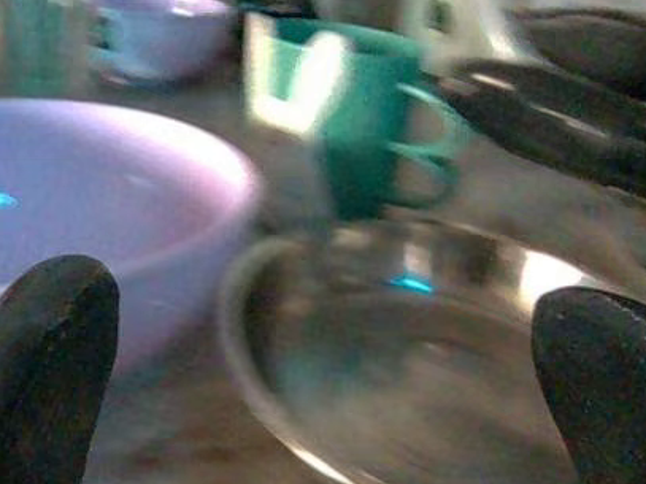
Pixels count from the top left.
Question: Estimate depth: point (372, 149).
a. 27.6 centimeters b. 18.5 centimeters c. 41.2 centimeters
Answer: a

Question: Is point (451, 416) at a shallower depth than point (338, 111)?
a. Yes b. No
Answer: a

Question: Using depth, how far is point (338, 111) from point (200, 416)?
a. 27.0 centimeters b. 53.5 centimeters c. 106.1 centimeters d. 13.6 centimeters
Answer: d

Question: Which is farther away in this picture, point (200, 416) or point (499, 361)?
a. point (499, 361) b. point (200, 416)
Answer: a

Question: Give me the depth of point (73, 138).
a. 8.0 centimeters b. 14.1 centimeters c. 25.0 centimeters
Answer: c

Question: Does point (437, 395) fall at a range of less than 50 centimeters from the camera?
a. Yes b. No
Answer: a

